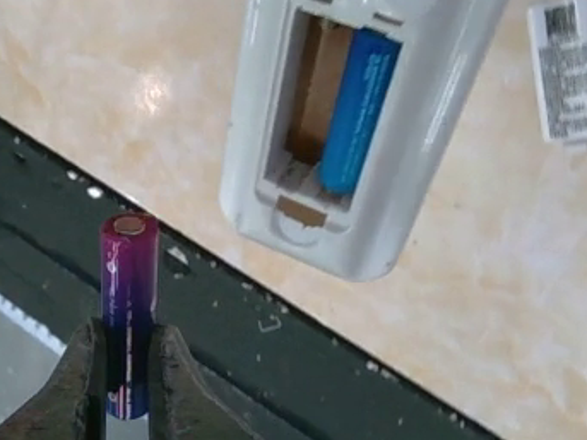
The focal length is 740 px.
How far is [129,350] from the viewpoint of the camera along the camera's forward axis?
132 millimetres

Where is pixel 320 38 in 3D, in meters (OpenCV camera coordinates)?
(0.005, -0.037, 0.155)

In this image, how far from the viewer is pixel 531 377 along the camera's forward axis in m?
0.370

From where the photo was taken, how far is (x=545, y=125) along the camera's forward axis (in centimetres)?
32.7

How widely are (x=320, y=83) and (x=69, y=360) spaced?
81mm

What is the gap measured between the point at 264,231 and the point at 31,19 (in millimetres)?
290

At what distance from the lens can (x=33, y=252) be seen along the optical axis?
45.7cm

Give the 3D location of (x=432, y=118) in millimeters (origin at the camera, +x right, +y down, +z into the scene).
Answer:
(26, -20, 153)

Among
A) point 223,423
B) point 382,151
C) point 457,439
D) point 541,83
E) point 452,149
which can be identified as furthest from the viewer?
point 457,439

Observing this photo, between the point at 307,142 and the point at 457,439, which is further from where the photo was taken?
the point at 457,439

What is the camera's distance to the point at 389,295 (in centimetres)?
38.3

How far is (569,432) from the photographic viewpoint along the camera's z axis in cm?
37.2

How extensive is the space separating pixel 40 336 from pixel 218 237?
162mm

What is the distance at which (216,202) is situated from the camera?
0.403 m

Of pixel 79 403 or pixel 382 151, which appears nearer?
pixel 79 403

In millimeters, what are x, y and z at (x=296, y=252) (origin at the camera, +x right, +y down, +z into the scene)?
(0, 8, 185)

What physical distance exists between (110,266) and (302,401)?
1.012 ft

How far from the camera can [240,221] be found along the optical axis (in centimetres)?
18.6

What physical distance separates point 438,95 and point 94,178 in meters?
0.316

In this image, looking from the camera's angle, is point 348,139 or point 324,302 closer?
point 348,139

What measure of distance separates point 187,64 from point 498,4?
26.4 centimetres

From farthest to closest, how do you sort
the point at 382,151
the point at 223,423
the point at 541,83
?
the point at 541,83
the point at 382,151
the point at 223,423

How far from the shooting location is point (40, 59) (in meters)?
0.414
